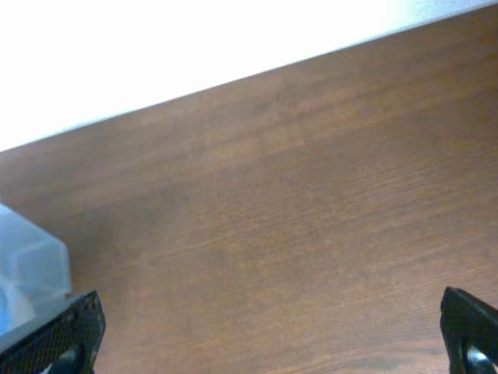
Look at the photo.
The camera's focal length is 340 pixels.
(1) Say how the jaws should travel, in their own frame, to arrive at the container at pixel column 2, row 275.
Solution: 0.233 m to the left, 0.124 m down, 0.163 m forward
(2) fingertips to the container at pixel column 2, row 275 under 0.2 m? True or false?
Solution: false
